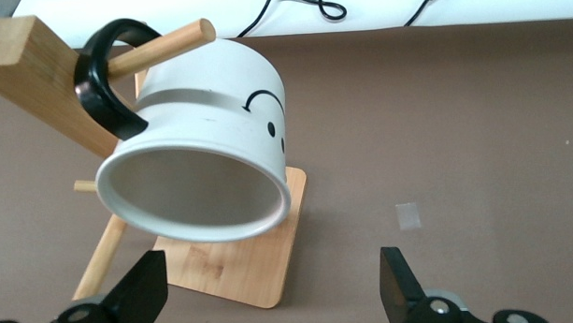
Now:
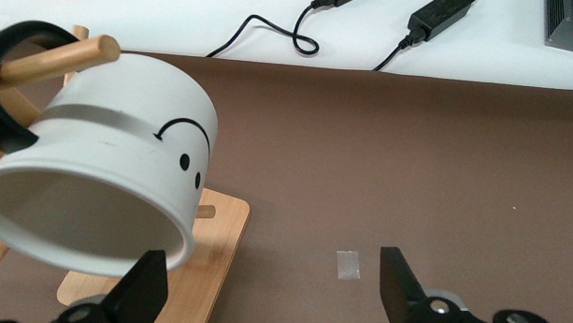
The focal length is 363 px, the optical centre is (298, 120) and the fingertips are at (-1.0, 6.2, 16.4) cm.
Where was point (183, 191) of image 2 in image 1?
[276, 154]
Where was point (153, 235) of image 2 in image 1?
[252, 199]
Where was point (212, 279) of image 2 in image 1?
[282, 243]
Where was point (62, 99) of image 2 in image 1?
[153, 87]
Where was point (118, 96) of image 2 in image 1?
[203, 78]
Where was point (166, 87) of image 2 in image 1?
[241, 64]
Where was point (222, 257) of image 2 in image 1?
[288, 223]
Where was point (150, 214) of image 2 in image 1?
[252, 180]
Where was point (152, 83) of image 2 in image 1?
[228, 62]
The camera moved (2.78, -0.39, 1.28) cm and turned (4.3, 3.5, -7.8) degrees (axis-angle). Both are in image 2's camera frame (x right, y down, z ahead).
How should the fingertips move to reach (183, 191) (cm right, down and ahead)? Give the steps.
Same point in image 1: (276, 154)
Lens distortion: small
Without the rotation = (276, 154) rotated by (-4.3, -3.5, 7.8) degrees = (247, 177)
Disparity in x = 247 − 183 = 64 px
Pixels from centre = 247 − 298 = -51 px
Depth = (focal length × move right − pixels from centre × move ahead) / disparity = (363 × 2.78 − (-51) × 1.28) / 64 = (1009.14 − (-65.28)) / 64 = 1074.42 / 64 = 16.8 cm
Right of the camera = (x − centre x) × depth / focal length = (183 − 298) × 16.8 / 363 = -5.3 cm
Down from the camera = (y − centre y) × depth / focal length = (191 − 120) × 16.8 / 363 = 3.3 cm
From the fingertips = (right, down, depth) − fingertips = (-5.3, 3.3, 16.8) − (-1.0, 6.2, 16.4) = (-4.3, -2.9, 0.4) cm
Would the fingertips close on that exact spot? no
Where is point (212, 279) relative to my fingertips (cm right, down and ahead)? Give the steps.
Same point in image 1: (282, 243)
Lens distortion: small
Without the rotation = (282, 243) rotated by (-4.3, -3.5, 7.8) degrees = (240, 270)
Disparity in x = 240 − 212 = 28 px
Pixels from centre = 240 − 298 = -58 px
Depth = (focal length × move right − pixels from centre × move ahead) / disparity = (363 × 2.78 − (-58) × 1.28) / 28 = (1009.14 − (-74.24)) / 28 = 1083.38 / 28 = 38.7 cm
Right of the camera ≈ -9.2 cm
Down from the camera ≈ 17.1 cm
From the fingertips = (right, down, depth) − fingertips = (-9.2, 17.1, 38.7) − (-1.0, 6.2, 16.4) = (-8.2, 10.9, 22.3) cm
Would the fingertips close on that exact spot? no
